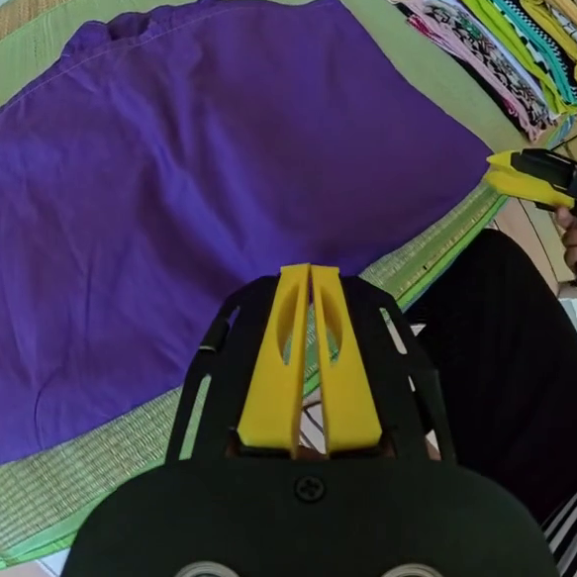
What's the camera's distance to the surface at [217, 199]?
The depth is 8.9 inches.
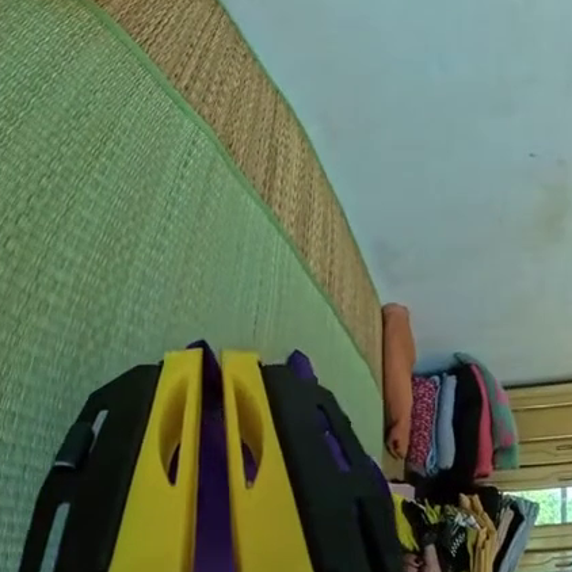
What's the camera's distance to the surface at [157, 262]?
The depth is 11.3 inches.
